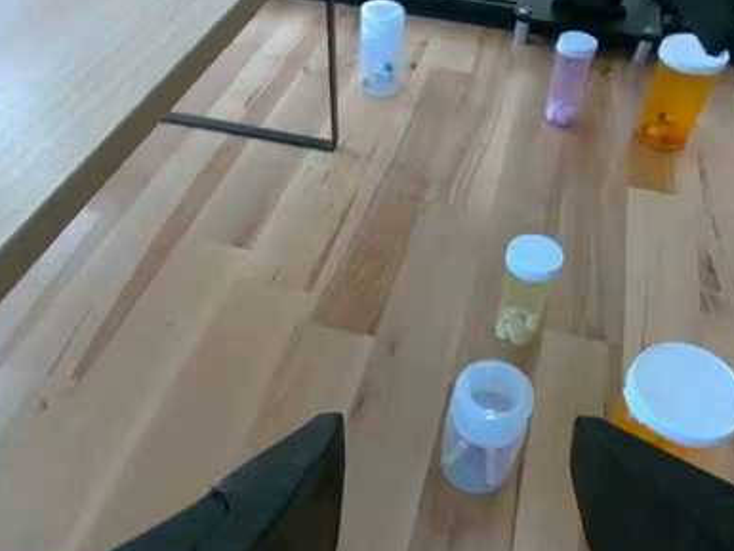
To push the white cap at (683, 393) out of the shot without it ever being centred, should the camera turn left or right?
[A] left [B] right
[A] left
Moving the pale lavender bottle at (576, 44) the greatest distance sideways to touch a side border, which border, right or left, would it touch?
[A] right [B] left
[B] left
Counting everything to the gripper's right as seen by the camera, is the white cap at (683, 393) one of the things counted?
[A] no [B] yes
[B] yes
If a depth cutoff kept only the closer of the white cap at (683, 393) and the pale lavender bottle at (576, 44), would the white cap at (683, 393) be kept?
[A] yes [B] no
[A] yes
A hand reaching in from which edge of the photo is more likely to knock the pale lavender bottle at (576, 44), left or right?
[A] right [B] left
[A] right
Suppose the photo is turned upside down. Does the white cap at (683, 393) end up nearer the top than the pale lavender bottle at (576, 44)?
[A] no [B] yes
[B] yes
